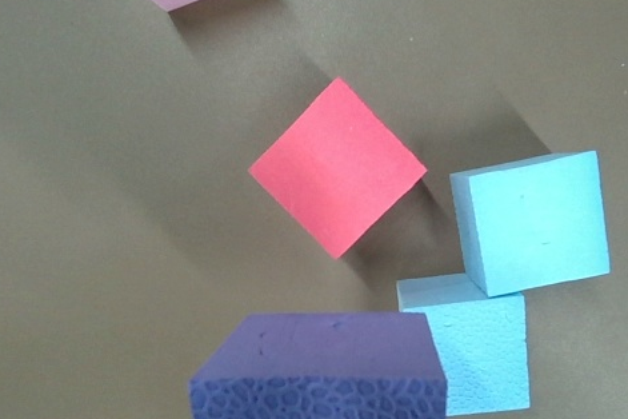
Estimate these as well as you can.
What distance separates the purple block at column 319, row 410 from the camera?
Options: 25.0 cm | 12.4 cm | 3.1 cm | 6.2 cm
12.4 cm
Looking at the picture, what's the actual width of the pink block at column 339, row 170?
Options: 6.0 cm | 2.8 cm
6.0 cm
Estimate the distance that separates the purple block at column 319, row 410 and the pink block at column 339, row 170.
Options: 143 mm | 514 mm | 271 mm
143 mm
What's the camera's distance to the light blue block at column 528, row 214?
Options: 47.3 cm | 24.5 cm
24.5 cm
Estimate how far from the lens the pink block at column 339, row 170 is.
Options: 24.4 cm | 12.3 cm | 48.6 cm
24.4 cm
